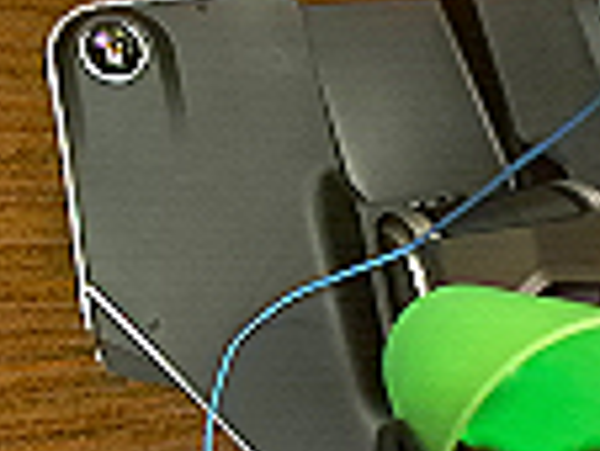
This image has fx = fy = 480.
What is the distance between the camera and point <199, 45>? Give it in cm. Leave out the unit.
43.9
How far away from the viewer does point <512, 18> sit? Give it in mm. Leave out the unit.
508
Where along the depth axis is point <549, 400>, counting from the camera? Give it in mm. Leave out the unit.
166
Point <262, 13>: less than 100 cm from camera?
Yes
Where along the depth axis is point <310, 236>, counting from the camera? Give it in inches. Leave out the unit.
16.2
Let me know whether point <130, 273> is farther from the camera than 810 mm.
No
